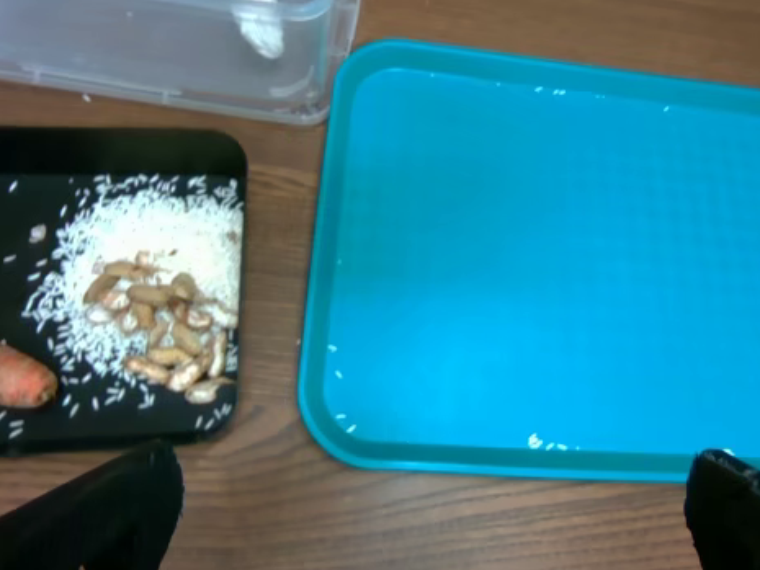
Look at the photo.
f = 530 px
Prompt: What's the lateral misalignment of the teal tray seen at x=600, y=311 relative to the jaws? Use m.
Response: 0.113 metres right

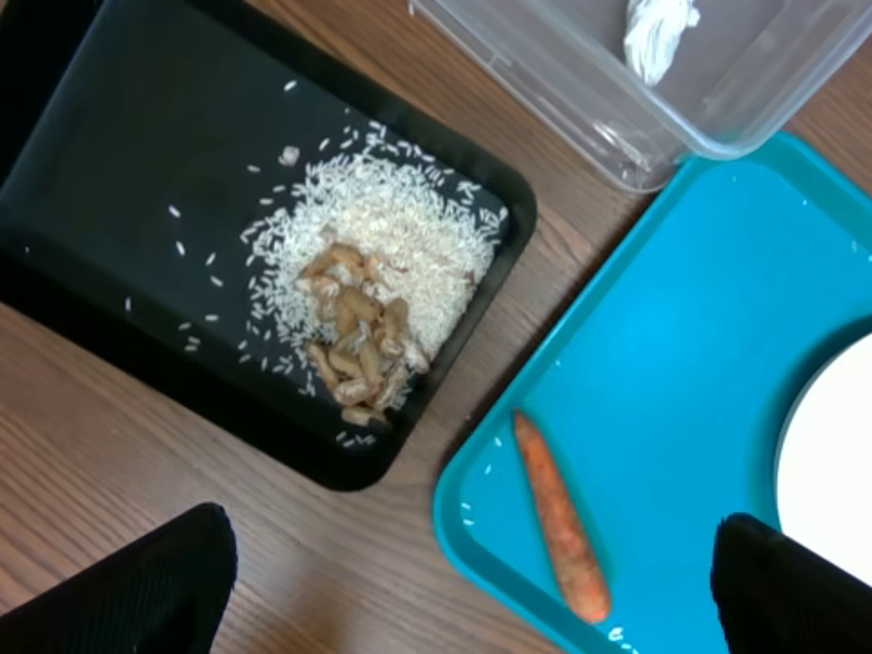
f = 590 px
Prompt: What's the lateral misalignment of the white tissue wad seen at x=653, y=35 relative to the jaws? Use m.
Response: 0.090 metres right

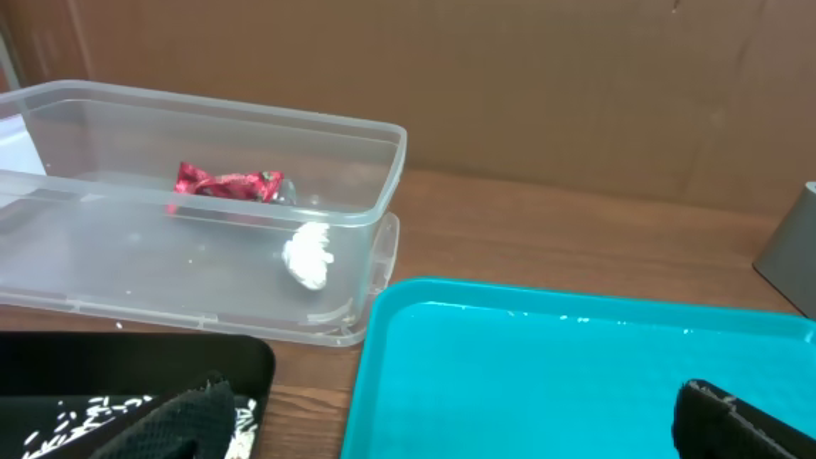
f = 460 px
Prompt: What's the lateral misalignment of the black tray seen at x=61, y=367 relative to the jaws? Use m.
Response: 0.218 metres left

